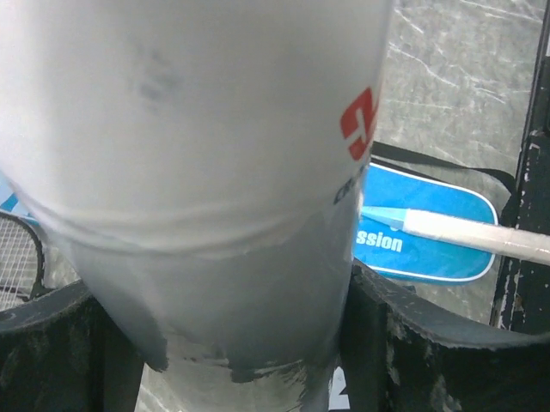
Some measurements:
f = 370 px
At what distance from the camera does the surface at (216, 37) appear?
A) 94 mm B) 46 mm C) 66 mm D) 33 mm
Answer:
B
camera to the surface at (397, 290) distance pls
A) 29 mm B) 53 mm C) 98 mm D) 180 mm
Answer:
C
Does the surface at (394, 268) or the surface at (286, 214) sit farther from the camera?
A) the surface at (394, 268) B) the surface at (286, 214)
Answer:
A
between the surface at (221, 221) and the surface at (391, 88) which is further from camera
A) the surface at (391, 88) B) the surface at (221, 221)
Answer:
A
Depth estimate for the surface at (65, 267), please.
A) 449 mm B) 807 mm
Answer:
A
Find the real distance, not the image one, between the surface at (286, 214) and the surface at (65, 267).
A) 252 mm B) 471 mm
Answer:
B
